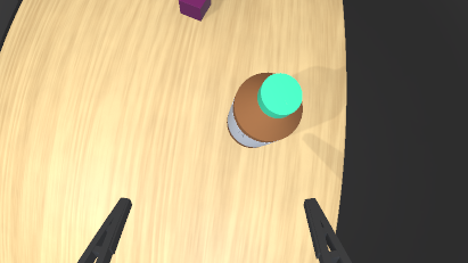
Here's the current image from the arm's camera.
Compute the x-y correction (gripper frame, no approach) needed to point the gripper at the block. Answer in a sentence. Lining up the fingers on the block means moving them 4.0 centimeters to the left and 7.1 centimeters up.
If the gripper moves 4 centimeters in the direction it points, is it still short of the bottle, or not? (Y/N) Y.
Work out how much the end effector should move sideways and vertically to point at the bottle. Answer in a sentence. The sideways and vertical offset from the gripper's axis to the bottle is 3.5 centimeters to the right and 1.6 centimeters up.
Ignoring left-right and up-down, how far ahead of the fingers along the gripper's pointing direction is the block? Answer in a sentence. Measured along the approach axis, the fingertips are short of the block by 23.5 centimeters.
